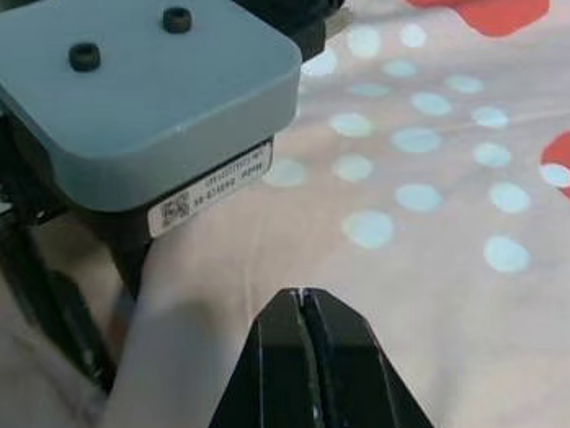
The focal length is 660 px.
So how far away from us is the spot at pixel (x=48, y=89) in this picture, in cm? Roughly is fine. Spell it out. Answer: Twelve centimetres.
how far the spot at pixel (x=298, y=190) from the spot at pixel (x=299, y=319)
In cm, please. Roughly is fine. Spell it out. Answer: Eleven centimetres.
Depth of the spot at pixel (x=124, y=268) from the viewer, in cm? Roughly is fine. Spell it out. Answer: Eighteen centimetres.
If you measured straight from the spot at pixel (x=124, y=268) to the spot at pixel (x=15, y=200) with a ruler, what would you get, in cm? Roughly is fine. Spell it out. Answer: Three centimetres.
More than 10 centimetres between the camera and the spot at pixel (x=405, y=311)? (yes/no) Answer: Yes.
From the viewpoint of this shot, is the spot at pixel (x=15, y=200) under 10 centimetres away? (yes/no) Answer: No.
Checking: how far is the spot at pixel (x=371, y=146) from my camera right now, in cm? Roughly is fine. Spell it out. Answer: Twenty-two centimetres.
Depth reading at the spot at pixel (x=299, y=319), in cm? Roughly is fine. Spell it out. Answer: Nine centimetres.
